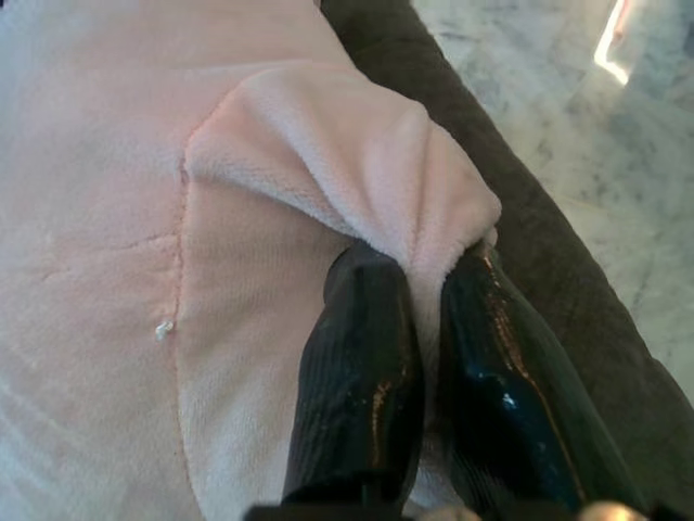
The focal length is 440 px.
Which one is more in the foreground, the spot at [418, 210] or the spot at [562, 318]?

The spot at [418, 210]

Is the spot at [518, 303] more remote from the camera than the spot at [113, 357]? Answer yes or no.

No

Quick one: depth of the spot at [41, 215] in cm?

10.3cm

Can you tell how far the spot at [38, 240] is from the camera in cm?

10.1cm

